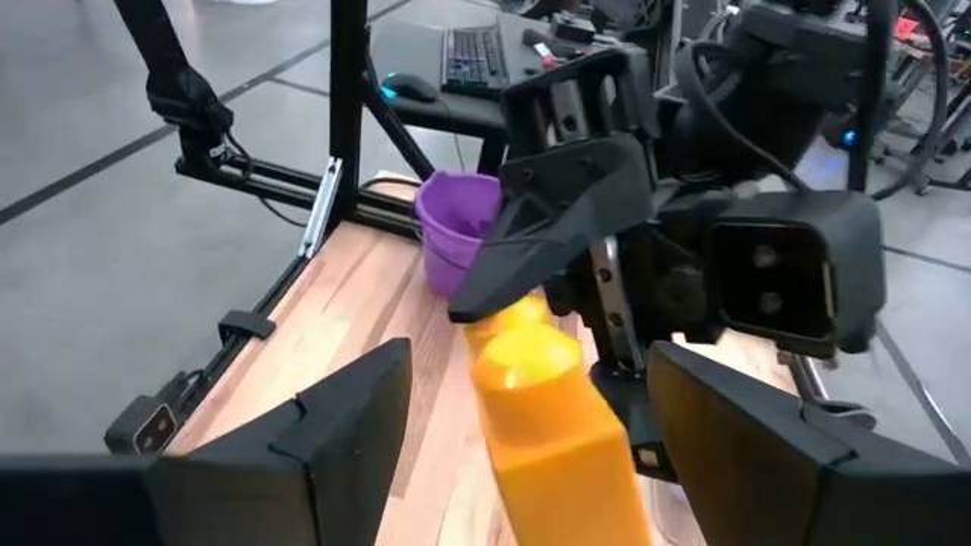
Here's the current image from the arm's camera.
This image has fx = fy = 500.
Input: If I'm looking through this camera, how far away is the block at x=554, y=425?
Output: Roughly 109 millimeters.
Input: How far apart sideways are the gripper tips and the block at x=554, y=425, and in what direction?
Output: 4 millimeters right.
